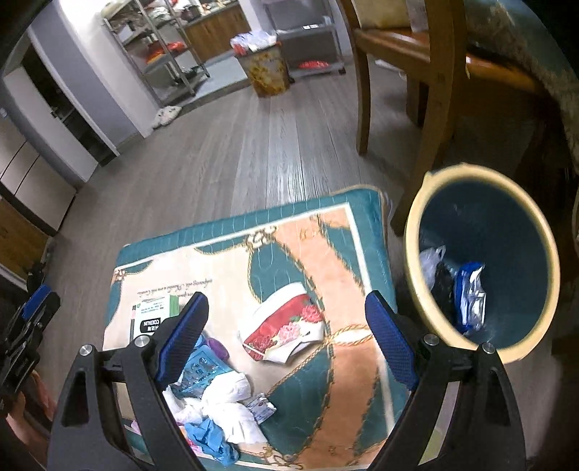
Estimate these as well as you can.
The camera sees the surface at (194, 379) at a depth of 7.9 inches.
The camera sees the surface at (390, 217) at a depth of 20.6 inches.
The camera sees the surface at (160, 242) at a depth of 14.3 inches.
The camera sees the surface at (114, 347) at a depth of 11.1 inches.
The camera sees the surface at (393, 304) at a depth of 8.6 inches.
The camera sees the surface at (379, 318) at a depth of 3.7 inches.
